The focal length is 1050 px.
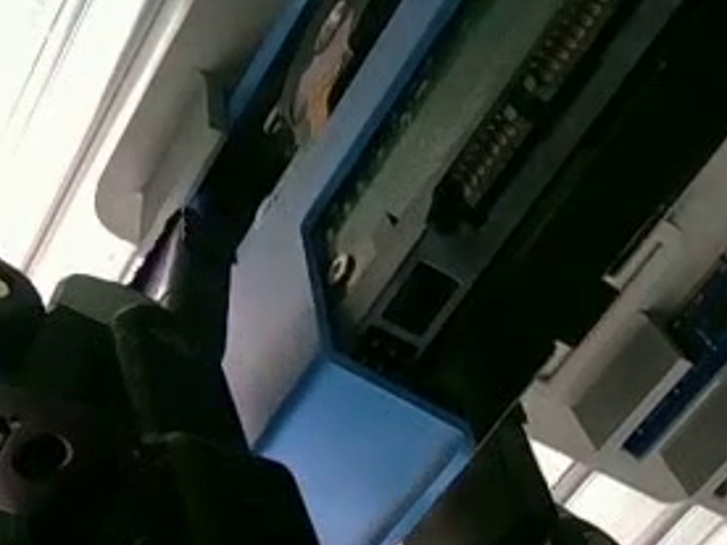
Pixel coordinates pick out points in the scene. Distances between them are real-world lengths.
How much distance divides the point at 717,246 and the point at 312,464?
0.202 m

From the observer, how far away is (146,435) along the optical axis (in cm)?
10.1

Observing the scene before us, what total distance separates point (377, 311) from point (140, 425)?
30 millimetres

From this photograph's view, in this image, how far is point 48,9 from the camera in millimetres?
246

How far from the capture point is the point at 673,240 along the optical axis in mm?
277

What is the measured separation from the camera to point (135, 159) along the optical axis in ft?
0.851

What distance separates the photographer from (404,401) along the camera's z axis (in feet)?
0.384

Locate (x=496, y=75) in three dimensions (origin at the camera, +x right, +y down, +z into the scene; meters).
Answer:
(0.014, -0.021, 0.116)

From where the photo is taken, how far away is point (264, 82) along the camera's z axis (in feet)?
0.763

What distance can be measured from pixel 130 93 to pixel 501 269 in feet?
0.540

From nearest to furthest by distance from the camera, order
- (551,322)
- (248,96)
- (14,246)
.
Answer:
1. (551,322)
2. (248,96)
3. (14,246)

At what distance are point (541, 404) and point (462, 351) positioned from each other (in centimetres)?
18.9

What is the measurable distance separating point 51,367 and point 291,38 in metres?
0.134

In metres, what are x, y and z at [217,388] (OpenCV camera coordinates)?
(-0.016, 0.013, 0.115)

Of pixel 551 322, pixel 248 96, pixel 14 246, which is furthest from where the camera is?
pixel 14 246

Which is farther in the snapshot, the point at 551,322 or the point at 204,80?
the point at 204,80

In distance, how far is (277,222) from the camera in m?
0.161

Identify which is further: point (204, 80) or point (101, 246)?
point (101, 246)

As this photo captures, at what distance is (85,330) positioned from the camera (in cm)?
11.9

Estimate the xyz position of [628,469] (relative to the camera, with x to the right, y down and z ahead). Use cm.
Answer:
(8.0, 6.0, 32.1)

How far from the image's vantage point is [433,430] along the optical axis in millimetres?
119

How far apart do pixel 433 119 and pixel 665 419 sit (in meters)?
0.182

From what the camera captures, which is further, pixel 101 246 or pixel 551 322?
pixel 101 246
